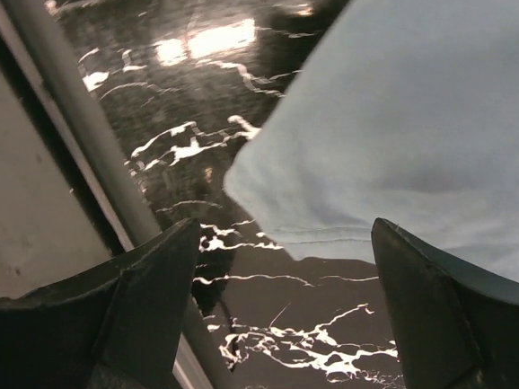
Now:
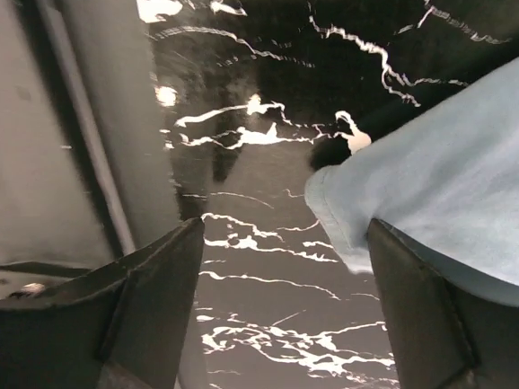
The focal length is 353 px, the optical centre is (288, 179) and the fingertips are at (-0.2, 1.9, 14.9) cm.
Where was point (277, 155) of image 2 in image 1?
[204, 162]
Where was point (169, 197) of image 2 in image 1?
[148, 214]
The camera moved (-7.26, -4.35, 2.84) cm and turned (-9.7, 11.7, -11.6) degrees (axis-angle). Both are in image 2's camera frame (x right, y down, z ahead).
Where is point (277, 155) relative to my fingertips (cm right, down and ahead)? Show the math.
Match in image 1: (204, 162)
Lens distortion: small
Without the rotation = (204, 162) rotated by (9.7, -11.7, 11.6) degrees = (132, 71)
Disparity in x = 132 - 277 = -145 px
Pixels from centre = 132 - 288 = -156 px
Depth = (focal length · move right - pixels from centre · move ahead) / disparity = (353 · (-7.26) - (-156) · 2.84) / (-145) = (-2562.78 - (-443.04)) / (-145) = -2119.74 / (-145) = 14.6 cm
Right of the camera = (x - centre x) · depth / focal length = (277 - 288) · 14.6 / 353 = -0.5 cm
Down from the camera = (y - centre y) · depth / focal length = (155 - 179) · 14.6 / 353 = -1.0 cm
Offset = (right, down, depth) - fingertips = (-0.5, -1.0, 14.6) - (-0.2, 1.9, 14.9) = (-0.3, -2.9, -0.3) cm
Between the fingers? no
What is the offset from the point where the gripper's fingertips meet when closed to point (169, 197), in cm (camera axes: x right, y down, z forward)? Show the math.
Match in image 1: (148, 214)
Lens distortion: small
Without the rotation = (148, 214) rotated by (9.7, -11.7, 11.6) degrees = (57, 115)
Disparity in x = 57 - 169 = -112 px
Pixels from centre = 57 - 288 = -231 px
Depth = (focal length · move right - pixels from centre · move ahead) / disparity = (353 · (-7.26) - (-231) · 2.84) / (-112) = (-2562.78 - (-656.04)) / (-112) = -1906.74 / (-112) = 17.0 cm
Right of the camera = (x - centre x) · depth / focal length = (169 - 288) · 17.0 / 353 = -5.7 cm
Down from the camera = (y - centre y) · depth / focal length = (197 - 179) · 17.0 / 353 = 0.9 cm
Offset = (right, down, depth) - fingertips = (-5.7, 0.9, 17.0) - (-0.2, 1.9, 14.9) = (-5.5, -1.0, 2.1) cm
Between the fingers? no
